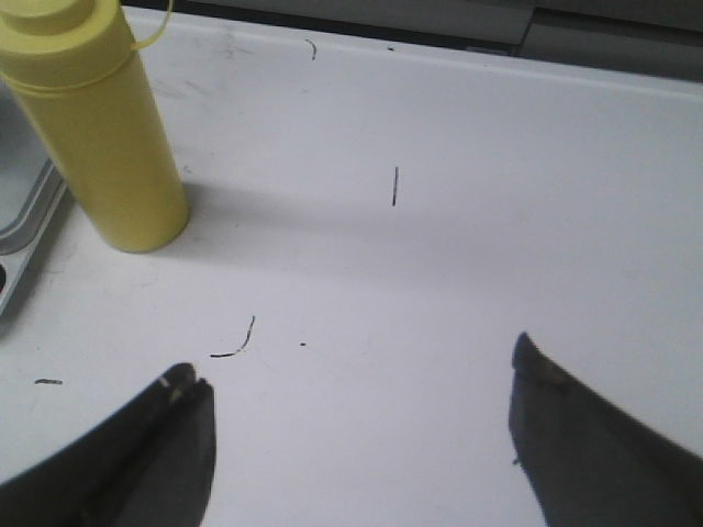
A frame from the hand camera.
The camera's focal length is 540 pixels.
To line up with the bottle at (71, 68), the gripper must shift left.
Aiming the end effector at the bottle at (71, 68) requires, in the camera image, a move up.
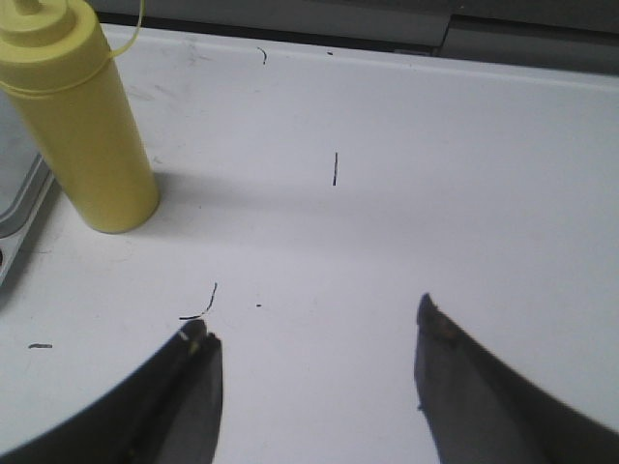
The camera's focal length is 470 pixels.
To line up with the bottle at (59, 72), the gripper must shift left.
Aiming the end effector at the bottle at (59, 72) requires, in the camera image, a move up.
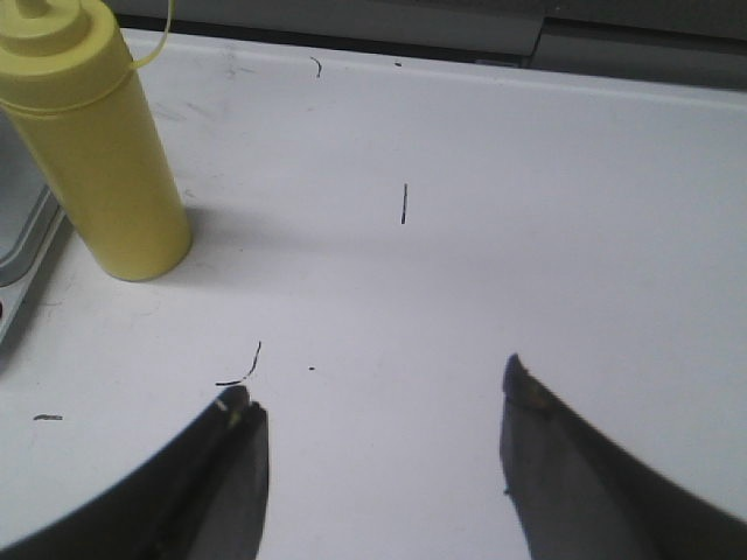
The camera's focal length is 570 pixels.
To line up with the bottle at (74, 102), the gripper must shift left.
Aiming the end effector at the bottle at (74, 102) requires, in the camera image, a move up.
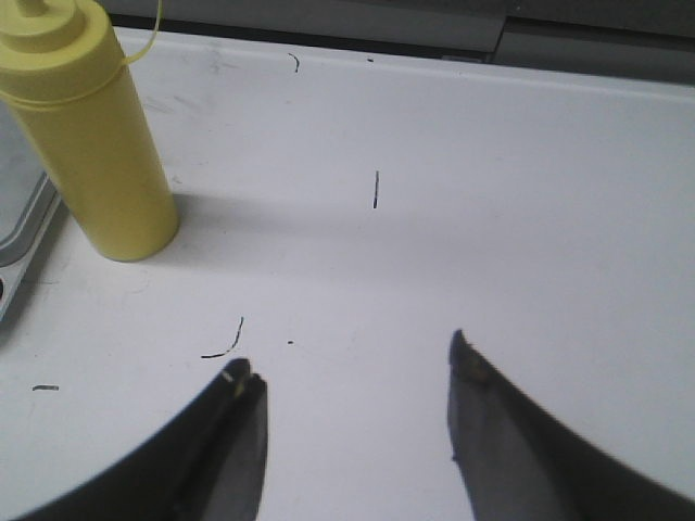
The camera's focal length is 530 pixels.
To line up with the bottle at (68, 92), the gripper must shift left.
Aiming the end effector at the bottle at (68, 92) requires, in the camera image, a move up.
